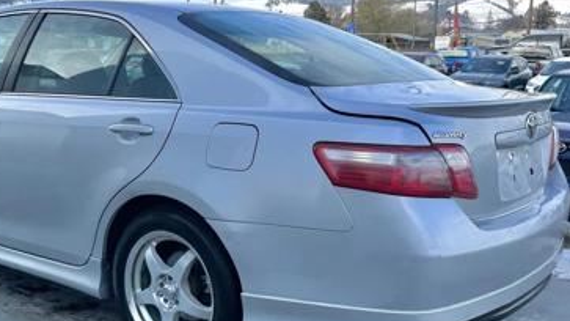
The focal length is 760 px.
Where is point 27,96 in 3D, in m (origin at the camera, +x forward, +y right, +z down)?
(3.72, -1.28, -0.32)

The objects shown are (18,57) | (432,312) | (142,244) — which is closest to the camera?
(432,312)

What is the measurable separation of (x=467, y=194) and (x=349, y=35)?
5.36 feet

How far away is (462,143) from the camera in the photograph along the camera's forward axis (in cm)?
283

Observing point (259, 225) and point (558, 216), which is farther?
point (558, 216)

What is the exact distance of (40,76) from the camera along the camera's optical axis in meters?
3.75

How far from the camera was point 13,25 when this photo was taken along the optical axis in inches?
155

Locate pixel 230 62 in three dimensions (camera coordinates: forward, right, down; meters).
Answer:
(3.12, -0.23, -0.40)

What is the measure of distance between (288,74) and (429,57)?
26438mm

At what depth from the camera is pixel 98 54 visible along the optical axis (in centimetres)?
355

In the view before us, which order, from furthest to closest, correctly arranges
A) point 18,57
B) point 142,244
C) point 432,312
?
point 18,57
point 142,244
point 432,312

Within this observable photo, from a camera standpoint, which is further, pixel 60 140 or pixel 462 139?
pixel 60 140

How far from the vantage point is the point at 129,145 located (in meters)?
3.23

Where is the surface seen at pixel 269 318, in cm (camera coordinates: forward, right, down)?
(290, -6, 61)

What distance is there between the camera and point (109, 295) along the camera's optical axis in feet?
11.4

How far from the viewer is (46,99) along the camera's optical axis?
11.9ft

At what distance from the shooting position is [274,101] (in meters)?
2.94

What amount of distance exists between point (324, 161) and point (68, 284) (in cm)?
156

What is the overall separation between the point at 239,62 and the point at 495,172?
1.10 m

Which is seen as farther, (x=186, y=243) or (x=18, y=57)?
(x=18, y=57)

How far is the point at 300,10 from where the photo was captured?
7833 cm

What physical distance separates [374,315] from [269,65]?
1083mm

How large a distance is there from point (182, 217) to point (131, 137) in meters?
0.44
